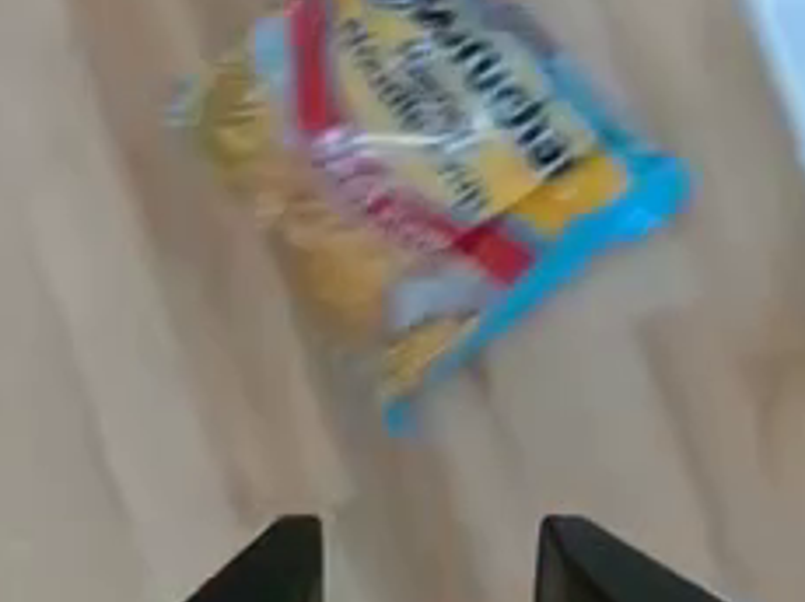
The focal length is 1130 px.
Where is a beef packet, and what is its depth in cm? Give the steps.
Pixel: (400, 124)
Opposite edges: (282, 251), (543, 34)
Size in pixels = sqrt((543 - 282)^2 + (251 - 34)^2) = 339 px
Real size: about 10.2 cm
Depth = focal length * real size / size in pixels = 1130 * 10.2 / 339 = 34.0 cm
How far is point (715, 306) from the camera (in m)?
0.35
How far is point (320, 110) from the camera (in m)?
0.34
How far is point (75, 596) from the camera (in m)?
0.44
